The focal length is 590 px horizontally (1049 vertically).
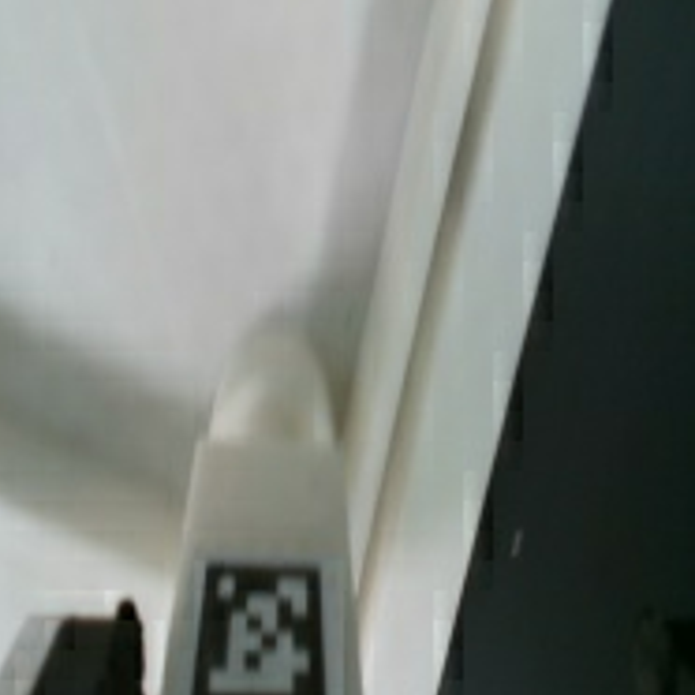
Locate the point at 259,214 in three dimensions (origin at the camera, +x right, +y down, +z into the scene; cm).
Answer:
(-2.3, -2.0, 15.6)

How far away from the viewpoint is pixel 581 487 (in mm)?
186

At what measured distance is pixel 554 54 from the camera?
132 millimetres

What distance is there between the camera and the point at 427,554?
0.150 m

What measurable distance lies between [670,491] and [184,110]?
16.2 centimetres

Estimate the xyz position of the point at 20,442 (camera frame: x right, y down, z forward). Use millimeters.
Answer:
(-83, 14, 151)

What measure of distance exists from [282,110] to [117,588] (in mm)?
77

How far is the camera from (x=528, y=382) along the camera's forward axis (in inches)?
6.98

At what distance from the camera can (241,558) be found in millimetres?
106

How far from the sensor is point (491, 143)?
135 millimetres

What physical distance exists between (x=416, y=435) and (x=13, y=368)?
0.345ft

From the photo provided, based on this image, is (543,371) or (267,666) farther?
(543,371)

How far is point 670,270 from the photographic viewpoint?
177 millimetres

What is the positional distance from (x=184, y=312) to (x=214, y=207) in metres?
0.018

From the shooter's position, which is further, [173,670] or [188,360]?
[188,360]

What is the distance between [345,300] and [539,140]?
5.6 centimetres

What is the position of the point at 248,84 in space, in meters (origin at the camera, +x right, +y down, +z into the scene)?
(-0.025, -0.038, 0.150)

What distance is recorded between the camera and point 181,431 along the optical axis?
163mm

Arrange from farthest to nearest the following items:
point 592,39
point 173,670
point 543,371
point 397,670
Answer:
point 543,371, point 397,670, point 592,39, point 173,670

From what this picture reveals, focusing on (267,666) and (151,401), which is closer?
(267,666)

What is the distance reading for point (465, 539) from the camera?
0.495 ft

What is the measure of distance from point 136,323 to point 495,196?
9.4 cm

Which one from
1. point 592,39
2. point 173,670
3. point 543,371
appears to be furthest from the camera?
point 543,371
